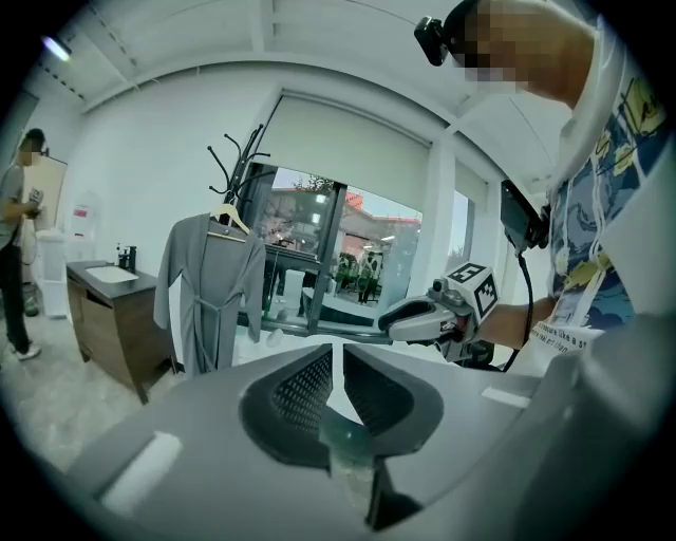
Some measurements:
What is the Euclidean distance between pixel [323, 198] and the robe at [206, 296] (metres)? They're about 1.099 m apart.
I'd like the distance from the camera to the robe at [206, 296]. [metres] Somewhere near 0.628 m.
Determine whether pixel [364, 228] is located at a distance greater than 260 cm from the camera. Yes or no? no
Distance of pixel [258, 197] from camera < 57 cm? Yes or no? no
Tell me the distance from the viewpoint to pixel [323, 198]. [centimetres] It's about 127.8 cm away.
